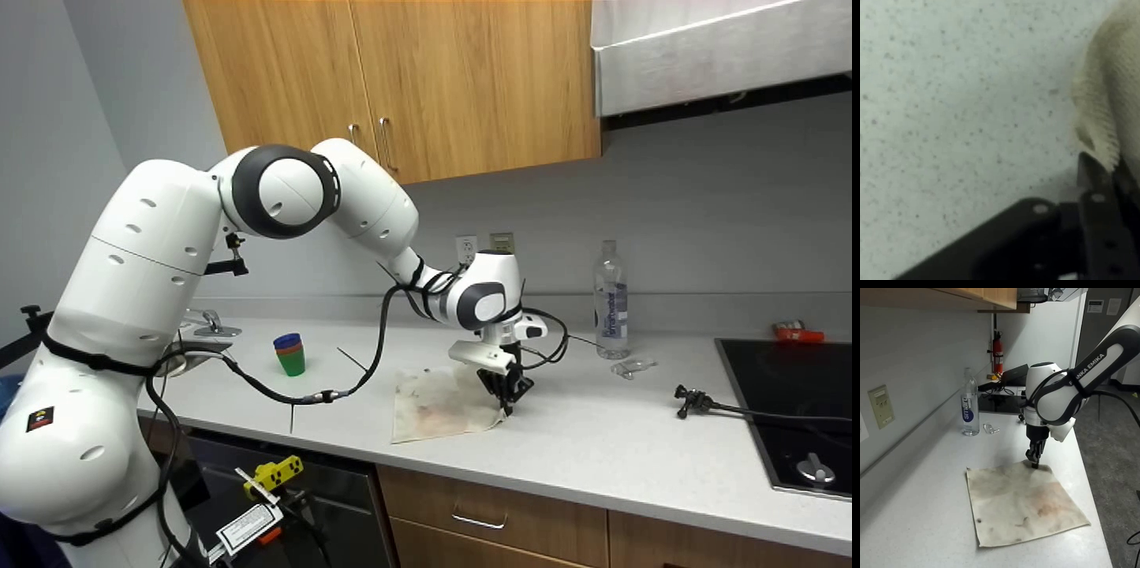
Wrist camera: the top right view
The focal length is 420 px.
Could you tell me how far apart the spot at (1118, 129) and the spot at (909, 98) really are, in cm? Approximately 8.5 cm
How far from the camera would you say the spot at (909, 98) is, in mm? Approximately 168 mm
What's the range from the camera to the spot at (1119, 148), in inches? Approximately 6.6 in
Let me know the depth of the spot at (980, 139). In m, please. Approximately 0.172 m
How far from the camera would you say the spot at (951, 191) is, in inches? Approximately 7.1 in
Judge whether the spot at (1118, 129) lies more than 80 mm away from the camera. Yes
